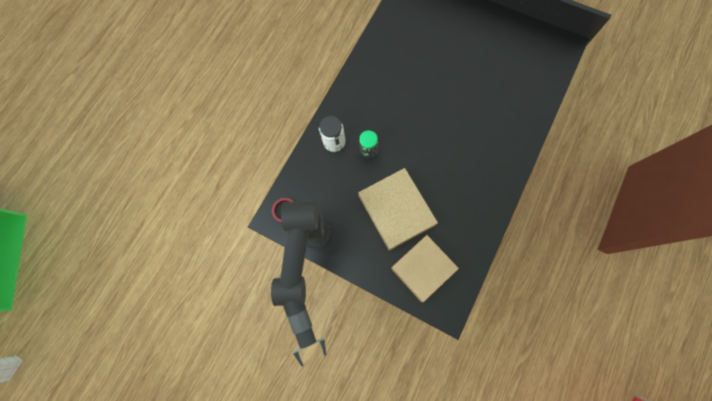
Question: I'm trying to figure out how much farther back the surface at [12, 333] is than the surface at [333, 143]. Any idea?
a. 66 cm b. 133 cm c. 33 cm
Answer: a

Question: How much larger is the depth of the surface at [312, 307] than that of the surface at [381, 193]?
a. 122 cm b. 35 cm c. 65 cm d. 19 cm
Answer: c

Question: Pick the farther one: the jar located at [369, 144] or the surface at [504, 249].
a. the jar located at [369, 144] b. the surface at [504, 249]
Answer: b

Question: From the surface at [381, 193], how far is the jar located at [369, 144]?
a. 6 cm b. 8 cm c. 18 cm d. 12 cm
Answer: c

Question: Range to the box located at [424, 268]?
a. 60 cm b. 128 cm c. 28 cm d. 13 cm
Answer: b

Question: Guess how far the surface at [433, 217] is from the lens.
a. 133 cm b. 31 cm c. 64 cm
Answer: a

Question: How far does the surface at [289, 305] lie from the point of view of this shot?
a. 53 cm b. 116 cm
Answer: b

